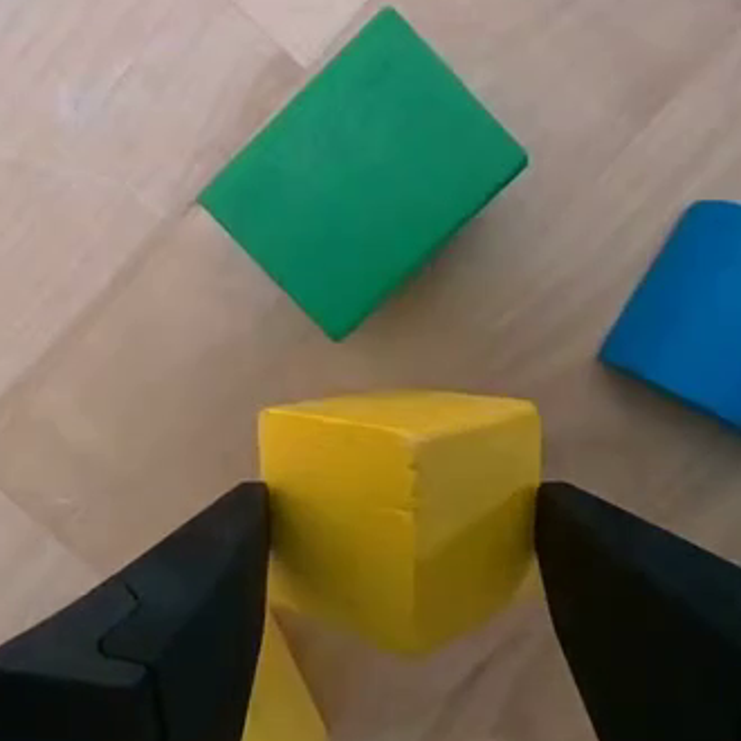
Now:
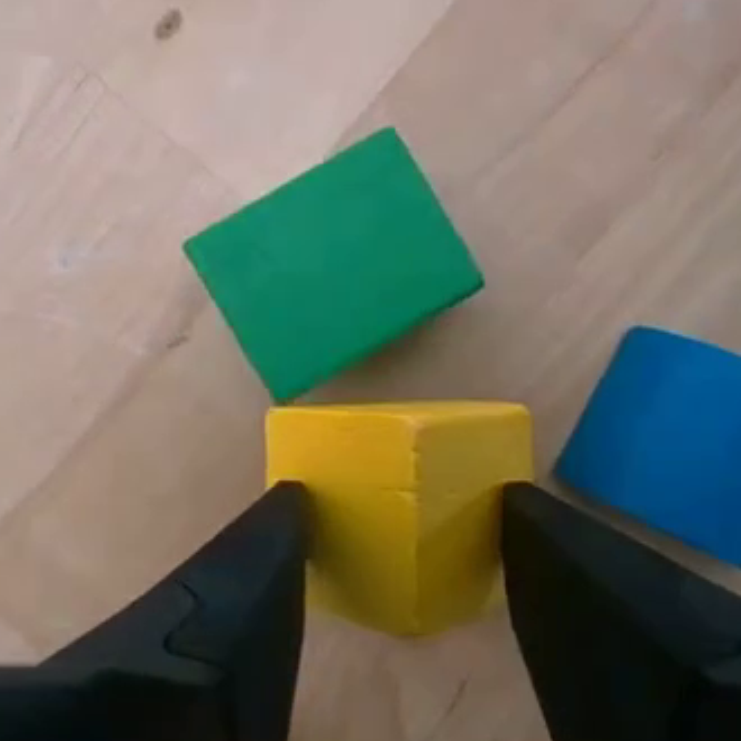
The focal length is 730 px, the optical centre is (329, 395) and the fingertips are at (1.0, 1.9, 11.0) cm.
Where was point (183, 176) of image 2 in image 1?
[210, 12]
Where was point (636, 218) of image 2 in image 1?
[709, 80]
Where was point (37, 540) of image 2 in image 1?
[44, 412]
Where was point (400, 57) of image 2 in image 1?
out of view
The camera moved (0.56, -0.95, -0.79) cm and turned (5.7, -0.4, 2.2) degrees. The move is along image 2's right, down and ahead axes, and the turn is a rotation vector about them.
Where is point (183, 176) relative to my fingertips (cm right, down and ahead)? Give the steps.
Match in image 1: (210, 12)
Lens distortion: small
Corrected for the turn = (210, 12) rotated by (-5.7, 0.4, -2.2) degrees = (208, 105)
Disparity in y = 105 − 176 = -71 px
Pixels from centre = 105 − 395 = -290 px
Depth = (focal length × move down − pixels from centre × move ahead) / disparity = (730 × (-0.95) − (-290) × (-0.79)) / (-71) = (-693.5 − 229.1) / (-71) = -922.6 / (-71) = 13.0 cm
Right of the camera = (x − centre x) × depth / focal length = (183 − 329) × 13.0 / 730 = -2.6 cm
Down from the camera = (y − centre y) × depth / focal length = (176 − 395) × 13.0 / 730 = -3.9 cm
Offset = (right, down, depth) − fingertips = (-2.6, -3.9, 13.0) − (1.0, 1.9, 11.0) = (-3.6, -5.8, 2.0) cm
Between the fingers? no
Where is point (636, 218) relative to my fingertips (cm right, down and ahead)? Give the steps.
Match in image 1: (709, 80)
Lens distortion: small
Corrected for the turn = (709, 80) rotated by (-5.7, 0.4, -2.2) degrees = (690, 148)
Disparity in y = 148 − 218 = -70 px
Pixels from centre = 148 − 395 = -247 px
Depth = (focal length × move down − pixels from centre × move ahead) / disparity = (730 × (-0.95) − (-247) × (-0.79)) / (-70) = (-693.5 − 195.13) / (-70) = -888.63 / (-70) = 12.7 cm
Right of the camera = (x − centre x) × depth / focal length = (636 − 329) × 12.7 / 730 = 5.3 cm
Down from the camera = (y − centre y) × depth / focal length = (218 − 395) × 12.7 / 730 = -3.1 cm
Offset = (right, down, depth) − fingertips = (5.3, -3.1, 12.7) − (1.0, 1.9, 11.0) = (4.3, -5.0, 1.7) cm
Between the fingers? no
